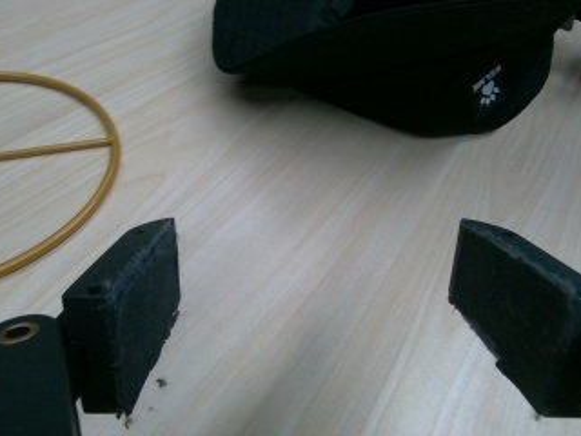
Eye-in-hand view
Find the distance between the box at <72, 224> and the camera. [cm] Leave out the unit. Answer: Not in this picture
At which pixel can you see the hat, and how far away, in cm? Answer: <405, 62>, 23.6 centimetres
If you measured straight from the surface at <492, 264> to the surface at <111, 340> with a ruler, what would you get (cm)? Leave out the unit. Answer: 7.7
Range to the surface at <476, 306> (cm)? Leave out the unit. Answer: 9.1
